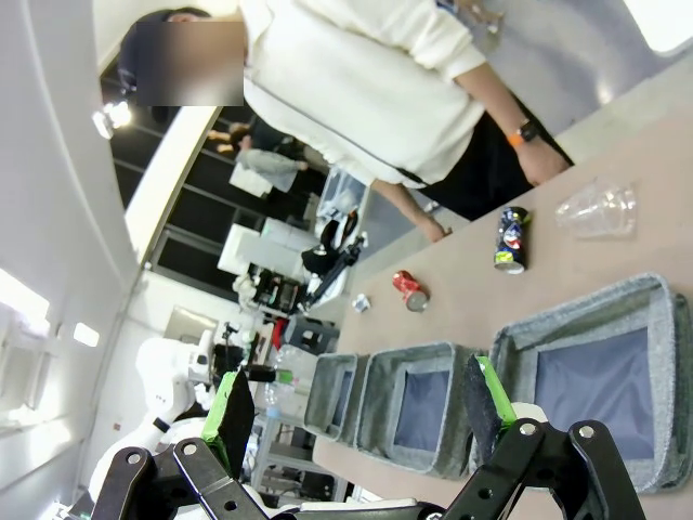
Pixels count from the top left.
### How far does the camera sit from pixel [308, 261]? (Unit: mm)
About 2073 millimetres

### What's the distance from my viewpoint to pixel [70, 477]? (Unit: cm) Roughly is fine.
About 362 centimetres

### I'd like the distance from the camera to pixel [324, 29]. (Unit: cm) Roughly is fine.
About 62 centimetres

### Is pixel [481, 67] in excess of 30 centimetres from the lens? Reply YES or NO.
YES

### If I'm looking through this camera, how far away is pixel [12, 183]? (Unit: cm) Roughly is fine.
About 159 centimetres

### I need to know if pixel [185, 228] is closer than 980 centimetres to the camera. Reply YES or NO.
YES

